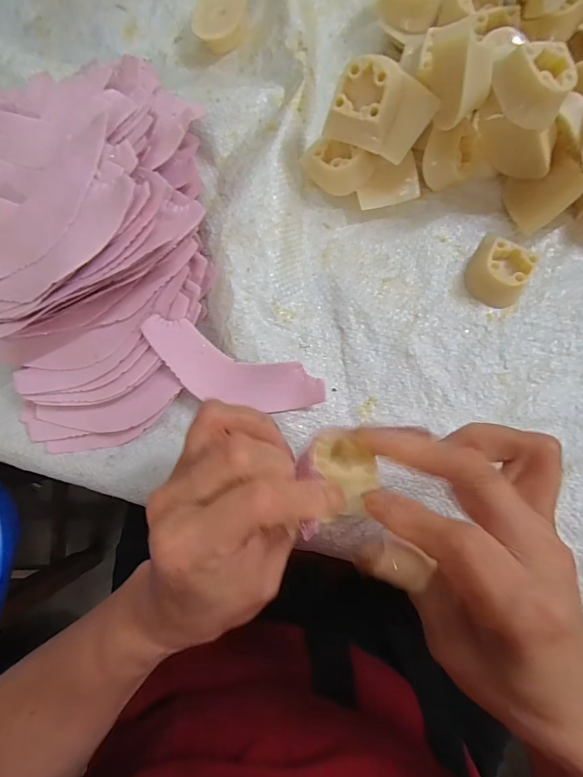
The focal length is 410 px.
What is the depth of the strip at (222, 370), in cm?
24.8
